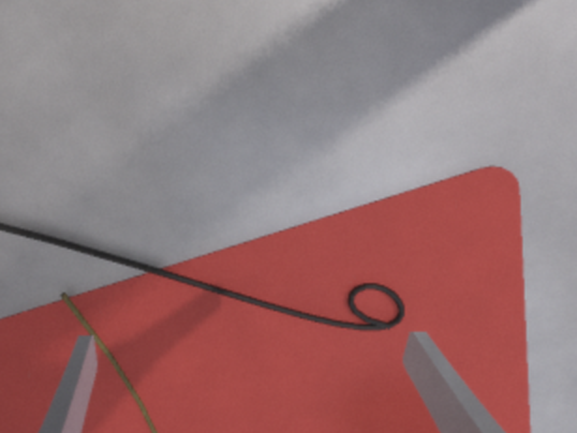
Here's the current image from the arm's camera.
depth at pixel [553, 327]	30.8 cm
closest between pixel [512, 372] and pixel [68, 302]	Pixel [68, 302]
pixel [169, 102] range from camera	20.2 cm
